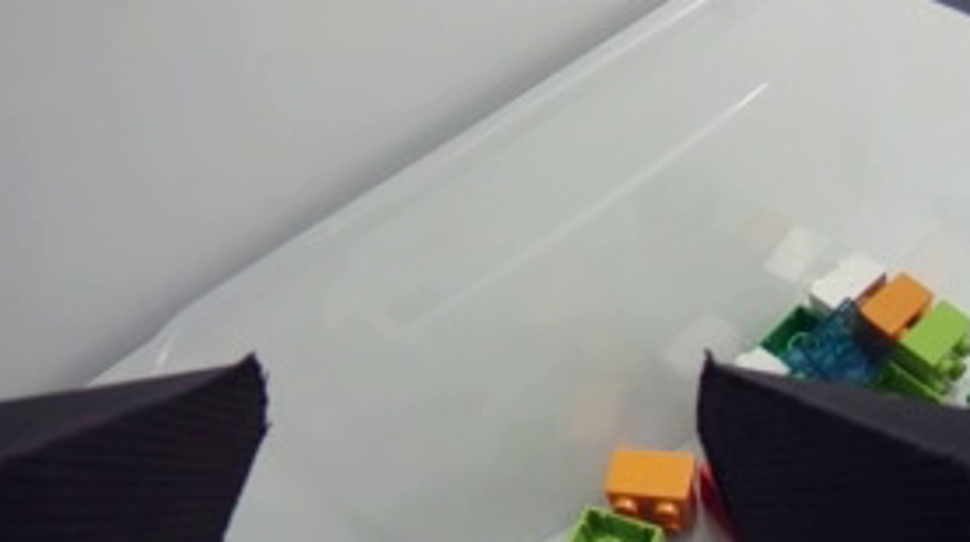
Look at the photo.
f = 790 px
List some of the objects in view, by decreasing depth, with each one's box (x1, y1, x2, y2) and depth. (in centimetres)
- white toy block: [809, 255, 886, 315]; 30.9 cm
- orange toy block: [858, 273, 931, 339]; 29.0 cm
- orange toy block: [606, 448, 697, 532]; 27.1 cm

